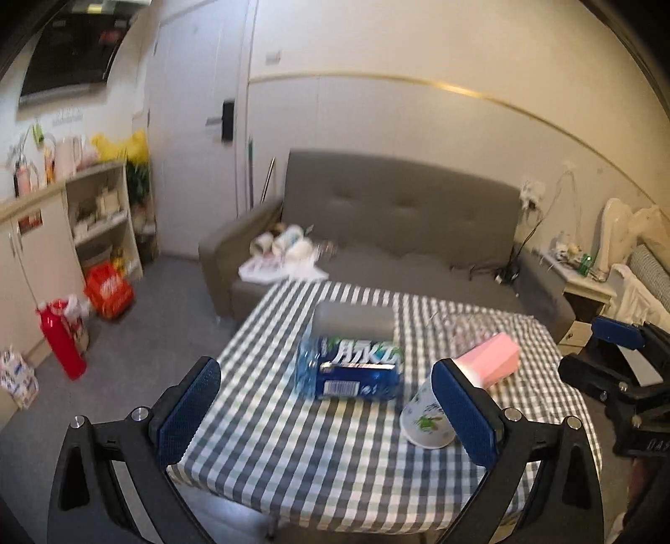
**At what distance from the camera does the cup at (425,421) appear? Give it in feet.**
About 0.7 feet from the camera.

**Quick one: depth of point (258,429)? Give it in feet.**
Roughly 0.8 feet.

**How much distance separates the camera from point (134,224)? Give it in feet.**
About 5.0 feet from the camera.

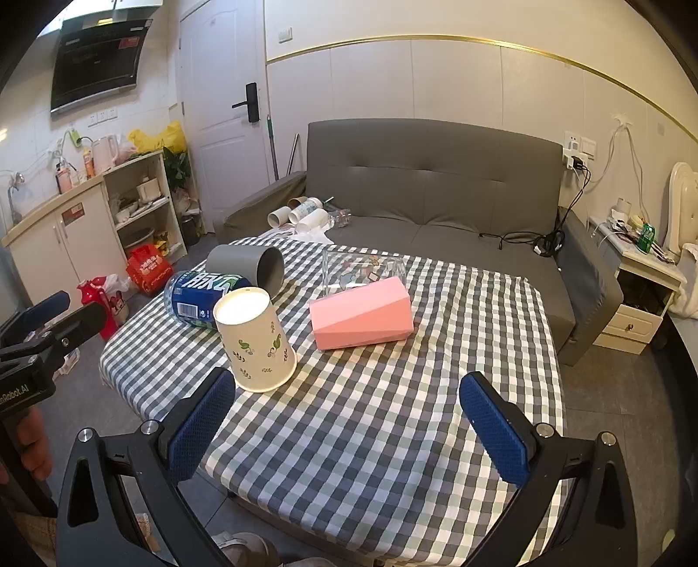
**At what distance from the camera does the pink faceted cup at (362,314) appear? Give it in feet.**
About 0.8 feet from the camera.

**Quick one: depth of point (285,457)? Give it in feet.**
Roughly 0.6 feet.

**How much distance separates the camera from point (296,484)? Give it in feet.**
About 0.5 feet from the camera.

